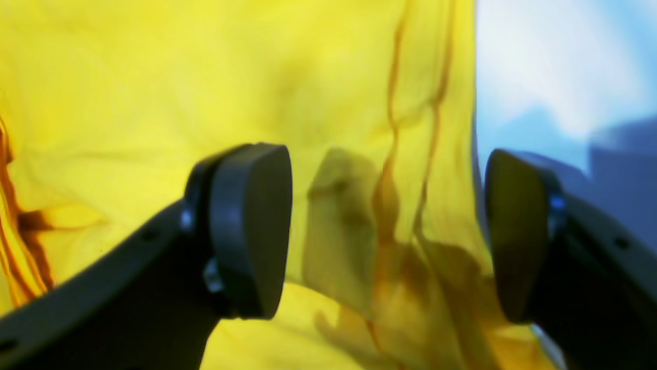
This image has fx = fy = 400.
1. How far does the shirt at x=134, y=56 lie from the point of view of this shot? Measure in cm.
17.8 centimetres.
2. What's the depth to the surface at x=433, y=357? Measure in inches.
5.6 inches.
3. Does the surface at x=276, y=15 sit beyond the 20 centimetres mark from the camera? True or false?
False.
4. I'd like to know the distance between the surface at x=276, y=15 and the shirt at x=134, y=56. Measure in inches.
2.7 inches.
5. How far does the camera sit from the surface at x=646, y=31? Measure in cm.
8.9 centimetres.
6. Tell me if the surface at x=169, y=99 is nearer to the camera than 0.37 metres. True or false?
True.
